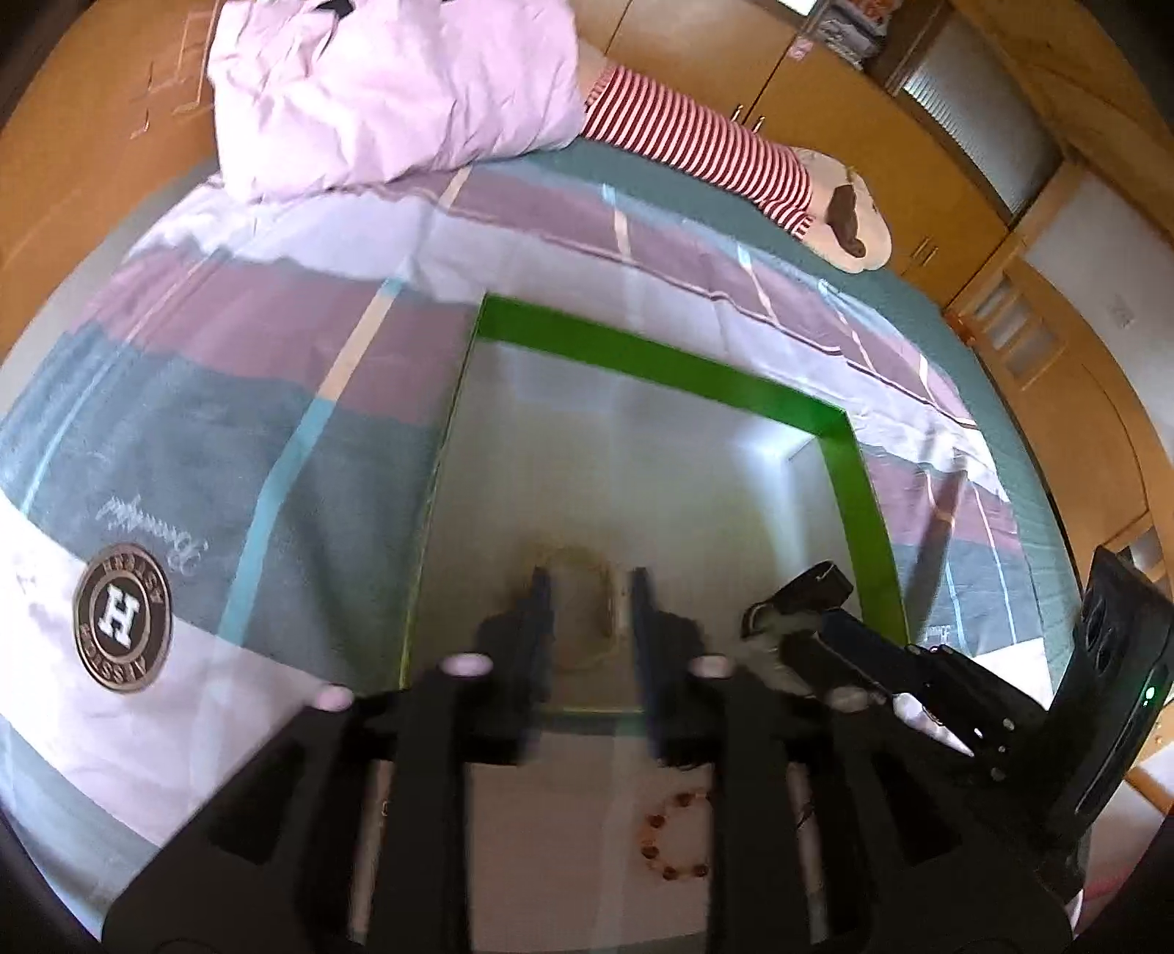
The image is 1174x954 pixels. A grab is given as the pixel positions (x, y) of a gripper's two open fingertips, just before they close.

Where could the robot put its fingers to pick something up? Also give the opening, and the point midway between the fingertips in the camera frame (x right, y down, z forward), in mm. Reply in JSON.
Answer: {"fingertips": [[379, 637], [443, 648]], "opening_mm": 26, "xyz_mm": [-68, 68, 157]}

